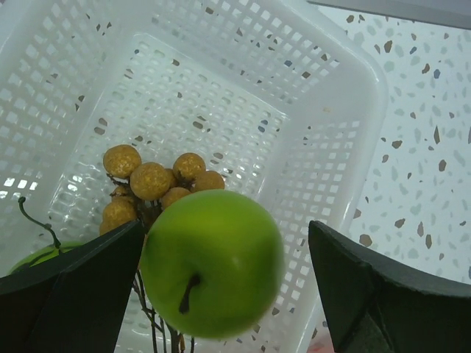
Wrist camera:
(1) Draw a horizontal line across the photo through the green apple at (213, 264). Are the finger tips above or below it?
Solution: above
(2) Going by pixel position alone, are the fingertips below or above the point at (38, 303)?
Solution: above
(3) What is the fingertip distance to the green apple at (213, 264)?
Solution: 29 millimetres
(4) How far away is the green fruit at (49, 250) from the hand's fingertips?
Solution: 137 millimetres
